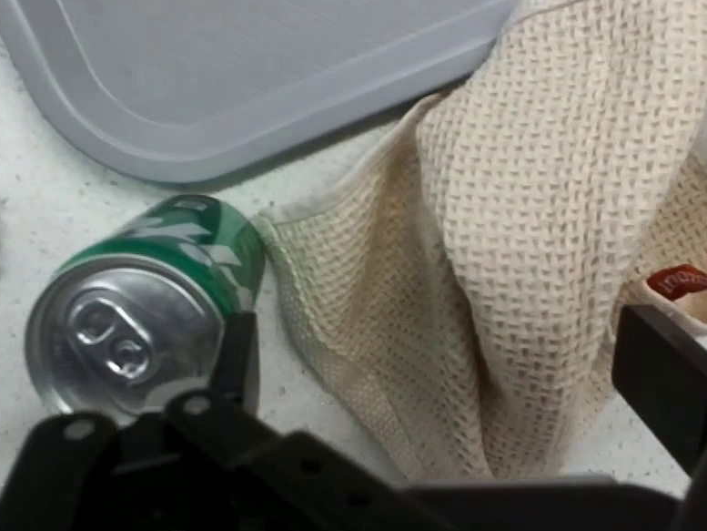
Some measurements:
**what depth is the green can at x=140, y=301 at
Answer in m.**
0.168 meters.

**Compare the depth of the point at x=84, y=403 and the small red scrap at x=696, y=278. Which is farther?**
The small red scrap at x=696, y=278.

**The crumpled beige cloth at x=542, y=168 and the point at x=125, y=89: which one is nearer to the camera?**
The crumpled beige cloth at x=542, y=168.

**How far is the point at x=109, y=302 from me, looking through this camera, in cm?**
16.7 centimeters.

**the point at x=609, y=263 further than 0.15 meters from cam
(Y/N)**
Y.

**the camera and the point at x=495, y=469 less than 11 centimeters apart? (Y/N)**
N.

